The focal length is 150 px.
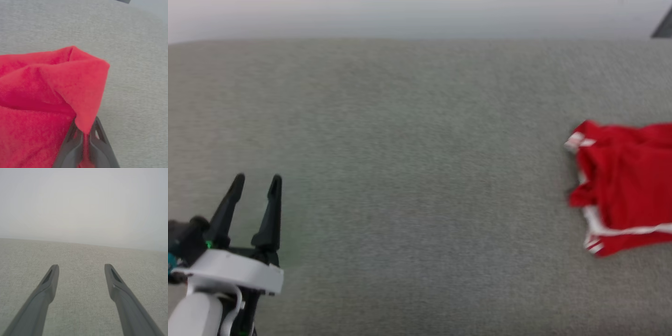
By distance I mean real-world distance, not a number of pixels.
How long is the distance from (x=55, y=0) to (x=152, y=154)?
0.303 metres

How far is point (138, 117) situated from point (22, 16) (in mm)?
241

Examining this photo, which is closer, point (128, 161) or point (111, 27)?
point (128, 161)

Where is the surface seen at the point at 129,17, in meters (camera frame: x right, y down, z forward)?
(0.094, -0.135, 0.316)

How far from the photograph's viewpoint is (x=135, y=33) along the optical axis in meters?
0.300

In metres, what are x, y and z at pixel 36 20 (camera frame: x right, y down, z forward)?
(-0.076, -0.102, 0.249)

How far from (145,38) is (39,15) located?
20.1cm

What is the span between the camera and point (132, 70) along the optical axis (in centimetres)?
26.0

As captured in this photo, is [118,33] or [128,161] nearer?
[128,161]

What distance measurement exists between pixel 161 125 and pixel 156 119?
0.038 ft

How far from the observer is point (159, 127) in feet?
0.752

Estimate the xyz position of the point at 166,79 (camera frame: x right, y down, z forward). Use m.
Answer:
(0.146, -0.008, 0.269)

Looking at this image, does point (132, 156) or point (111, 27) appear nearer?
point (132, 156)

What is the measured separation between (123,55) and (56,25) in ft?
0.410

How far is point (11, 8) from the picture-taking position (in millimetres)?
247

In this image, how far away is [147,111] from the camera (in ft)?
0.772

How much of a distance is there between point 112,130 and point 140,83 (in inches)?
3.79

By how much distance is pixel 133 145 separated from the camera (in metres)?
0.209

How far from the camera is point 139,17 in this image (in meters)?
0.323

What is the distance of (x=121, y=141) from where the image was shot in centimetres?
20.7

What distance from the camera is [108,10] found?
0.307 metres
